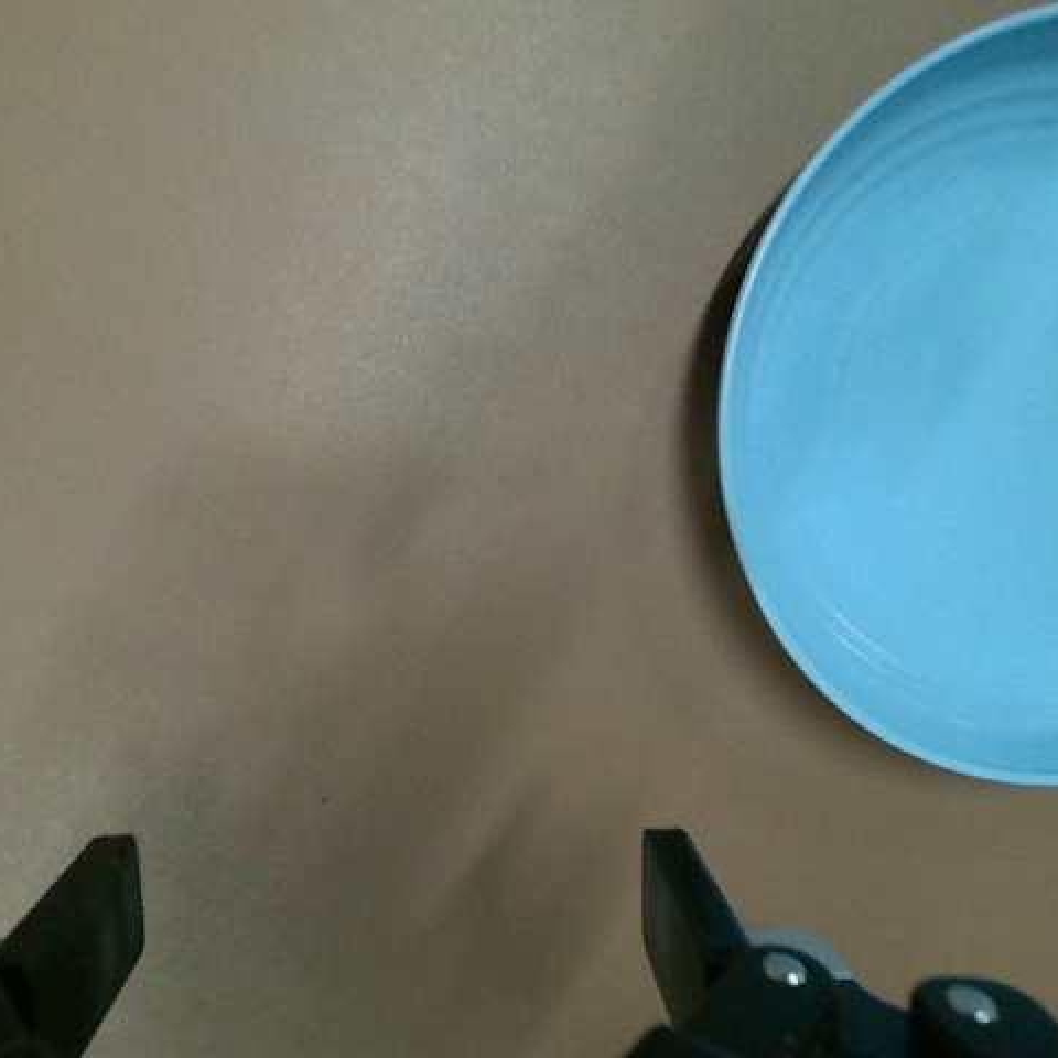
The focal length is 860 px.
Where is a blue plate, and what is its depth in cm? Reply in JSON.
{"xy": [937, 430], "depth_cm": 23.5}
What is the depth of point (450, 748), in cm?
24.1
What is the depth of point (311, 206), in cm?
22.1
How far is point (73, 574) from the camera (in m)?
0.23
